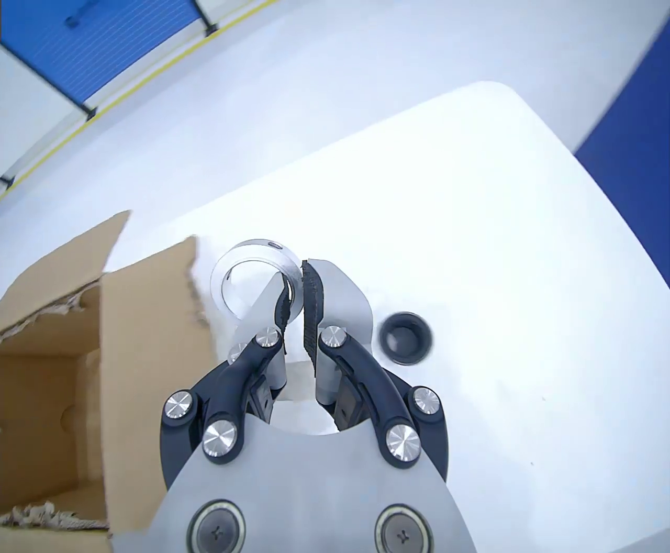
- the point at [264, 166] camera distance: 1377 millimetres
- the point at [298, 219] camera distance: 403 millimetres
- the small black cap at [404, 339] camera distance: 250 millimetres
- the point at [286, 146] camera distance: 1369 millimetres
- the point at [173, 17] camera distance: 1847 millimetres
